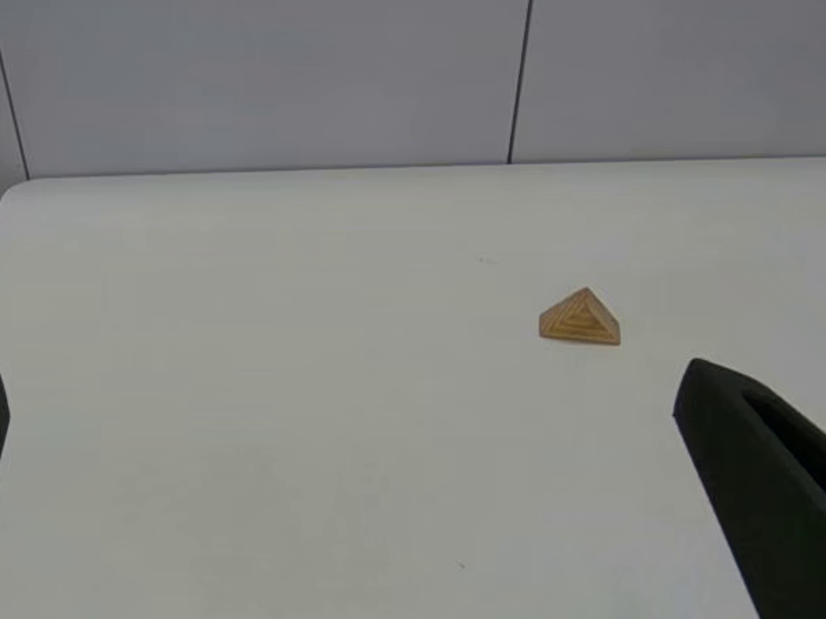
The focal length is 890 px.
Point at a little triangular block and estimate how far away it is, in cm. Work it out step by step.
Pixel: (579, 320)
Edges: (544, 311), (616, 318)
Span in the image = √((616 − 544)² + (318 − 311)²) = 72 px
Real span ≈ 4.2 cm
Distance = focal length × real span / span in the image = 890 × 4.2 / 72 = 51.9 cm
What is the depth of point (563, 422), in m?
0.486
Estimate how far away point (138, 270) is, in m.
0.613
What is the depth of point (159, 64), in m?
0.668
